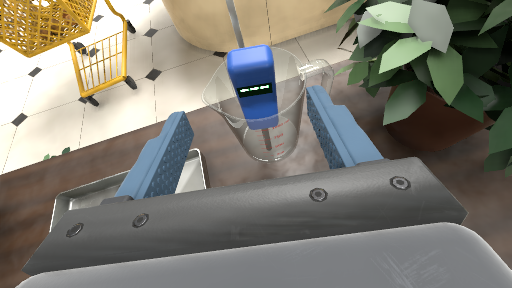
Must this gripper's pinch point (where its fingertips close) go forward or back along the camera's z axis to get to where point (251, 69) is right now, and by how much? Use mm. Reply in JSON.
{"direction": "forward", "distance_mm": 33}

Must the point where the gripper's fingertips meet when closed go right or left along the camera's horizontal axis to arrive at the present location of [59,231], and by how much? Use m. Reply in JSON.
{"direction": "left", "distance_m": 0.052}

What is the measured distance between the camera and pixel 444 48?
16.9 cm

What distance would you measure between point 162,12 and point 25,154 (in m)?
1.75

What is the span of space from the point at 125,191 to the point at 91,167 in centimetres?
43.4

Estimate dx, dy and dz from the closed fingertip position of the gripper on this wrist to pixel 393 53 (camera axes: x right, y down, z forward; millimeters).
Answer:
(115, -50, 27)

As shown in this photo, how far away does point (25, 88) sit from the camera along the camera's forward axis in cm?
209.8

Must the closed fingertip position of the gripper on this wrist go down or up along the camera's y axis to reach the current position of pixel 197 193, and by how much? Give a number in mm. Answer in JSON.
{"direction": "down", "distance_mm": 36}

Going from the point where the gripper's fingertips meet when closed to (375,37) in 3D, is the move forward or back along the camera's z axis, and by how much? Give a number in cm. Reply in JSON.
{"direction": "forward", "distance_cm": 6.2}

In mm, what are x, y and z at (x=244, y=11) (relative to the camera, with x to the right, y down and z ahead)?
(-78, -903, 1534)

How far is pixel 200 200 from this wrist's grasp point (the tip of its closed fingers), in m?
0.09

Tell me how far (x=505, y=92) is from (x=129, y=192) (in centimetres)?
28.4

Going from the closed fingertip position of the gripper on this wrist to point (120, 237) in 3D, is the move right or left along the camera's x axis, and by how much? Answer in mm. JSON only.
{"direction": "left", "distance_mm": 31}

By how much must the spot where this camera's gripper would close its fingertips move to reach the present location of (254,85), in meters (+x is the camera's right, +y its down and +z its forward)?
(0.005, -0.031, 0.049)

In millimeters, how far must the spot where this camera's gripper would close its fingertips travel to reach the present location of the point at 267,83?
61

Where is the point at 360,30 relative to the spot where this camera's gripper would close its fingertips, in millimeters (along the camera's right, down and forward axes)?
(105, -86, 62)

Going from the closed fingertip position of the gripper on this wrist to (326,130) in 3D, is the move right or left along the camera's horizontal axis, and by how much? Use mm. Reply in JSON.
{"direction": "right", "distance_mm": 39}

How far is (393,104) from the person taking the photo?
0.20m

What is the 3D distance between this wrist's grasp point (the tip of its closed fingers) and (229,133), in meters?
0.27

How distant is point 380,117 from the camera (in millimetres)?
385
